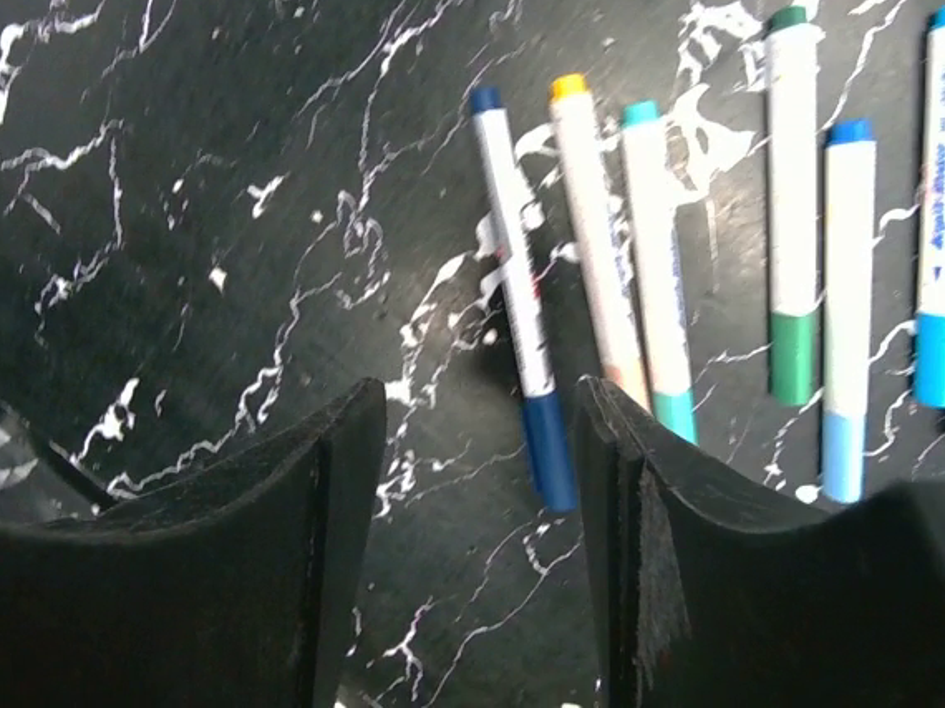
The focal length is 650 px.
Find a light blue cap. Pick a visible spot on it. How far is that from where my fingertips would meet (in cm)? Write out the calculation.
Where the fingertips would meet: pixel (479, 389), depth: about 14.9 cm
Light blue cap: pixel (939, 334), depth: about 20.2 cm
Forward = object depth - fingertip depth = 20.2 - 14.9 = 5.3 cm
Right of the fingertips: about 14.1 cm
Down from the fingertips: about -1.1 cm
Straight-line distance = sqrt(forward^2 + right^2 + down^2) = sqrt(5.3^2 + 14.1^2 + (-1.1)^2) = 15.1 cm
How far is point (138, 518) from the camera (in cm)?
6.9
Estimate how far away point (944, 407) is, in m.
0.205
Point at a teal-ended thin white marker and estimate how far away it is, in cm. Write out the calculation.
Position in the image: (655, 247)
Edge pixels: (636, 275), (681, 270)
Span in pixels = sqrt((681 - 636)^2 + (275 - 270)^2) = 45 px
Actual span: about 1.4 cm
Depth = focal length * actual span / span in pixels = 650 * 1.4 / 45 = 20.2 cm
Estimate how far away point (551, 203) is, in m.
0.215
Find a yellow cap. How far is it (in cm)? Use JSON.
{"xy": [571, 85], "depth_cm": 19.9}
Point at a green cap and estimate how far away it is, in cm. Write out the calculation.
Position in the image: (791, 330)
Edge pixels: (792, 317), (792, 405)
Span in pixels = 405 - 317 = 88 px
Actual span: about 2.9 cm
Depth = focal length * actual span / span in pixels = 650 * 2.9 / 88 = 21.4 cm
